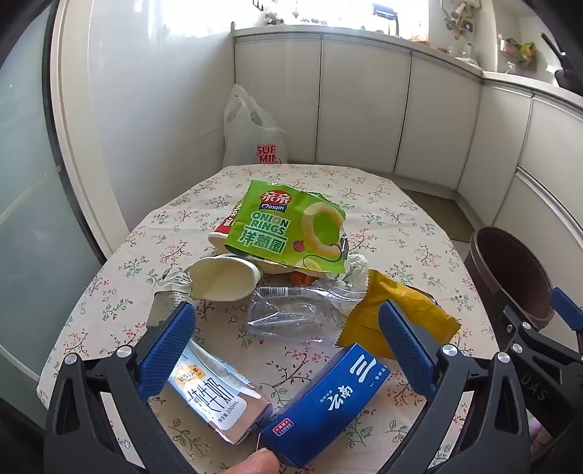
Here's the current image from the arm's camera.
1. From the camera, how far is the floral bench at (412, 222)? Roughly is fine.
39 cm.
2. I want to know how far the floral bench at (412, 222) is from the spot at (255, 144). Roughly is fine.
70 cm.
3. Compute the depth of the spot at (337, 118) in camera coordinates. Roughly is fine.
90 cm.
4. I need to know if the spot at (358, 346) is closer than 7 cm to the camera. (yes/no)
No.
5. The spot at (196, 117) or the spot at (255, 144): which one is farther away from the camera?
The spot at (255, 144).
